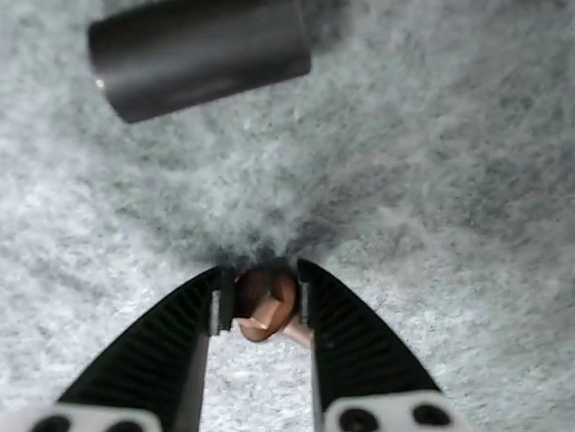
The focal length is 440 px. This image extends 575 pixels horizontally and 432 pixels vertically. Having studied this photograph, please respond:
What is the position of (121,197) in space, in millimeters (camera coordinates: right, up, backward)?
(-37, 4, -98)

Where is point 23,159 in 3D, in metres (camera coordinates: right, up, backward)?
(-0.054, 0.012, -0.089)

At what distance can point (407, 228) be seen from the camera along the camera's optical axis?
0.388ft

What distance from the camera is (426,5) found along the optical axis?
85 mm

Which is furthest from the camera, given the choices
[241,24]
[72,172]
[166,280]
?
[166,280]

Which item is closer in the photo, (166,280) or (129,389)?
(129,389)

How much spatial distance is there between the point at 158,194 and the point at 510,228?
0.309 ft

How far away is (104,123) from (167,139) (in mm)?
13

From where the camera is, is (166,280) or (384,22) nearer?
(384,22)

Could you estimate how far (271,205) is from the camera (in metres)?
0.106

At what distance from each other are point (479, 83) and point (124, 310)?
10.2cm

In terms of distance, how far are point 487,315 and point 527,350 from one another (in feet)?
0.104

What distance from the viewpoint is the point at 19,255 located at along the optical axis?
4.04 inches

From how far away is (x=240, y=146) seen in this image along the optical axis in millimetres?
95

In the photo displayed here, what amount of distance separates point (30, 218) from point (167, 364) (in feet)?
0.148

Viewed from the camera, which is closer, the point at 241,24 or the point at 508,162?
the point at 241,24

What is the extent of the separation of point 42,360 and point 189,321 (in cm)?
5.6

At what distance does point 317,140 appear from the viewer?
0.321ft

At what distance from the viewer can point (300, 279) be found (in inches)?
4.44

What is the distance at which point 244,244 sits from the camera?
0.367 ft

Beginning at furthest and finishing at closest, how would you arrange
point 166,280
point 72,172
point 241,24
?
1. point 166,280
2. point 72,172
3. point 241,24

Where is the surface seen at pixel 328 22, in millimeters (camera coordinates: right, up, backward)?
(8, 36, -83)

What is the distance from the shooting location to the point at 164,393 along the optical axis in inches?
3.24
